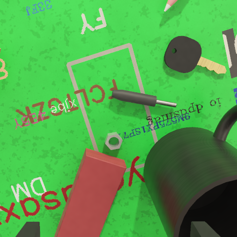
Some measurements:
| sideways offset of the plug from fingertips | right: 1.1 in |
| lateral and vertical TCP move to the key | right: 2.6 in / up: 2.8 in |
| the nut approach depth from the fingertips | 5.0 in |
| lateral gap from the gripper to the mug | right: 2.5 in |
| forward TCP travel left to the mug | 2.2 in |
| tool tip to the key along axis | 5.0 in |
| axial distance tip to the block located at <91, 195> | 4.5 in |
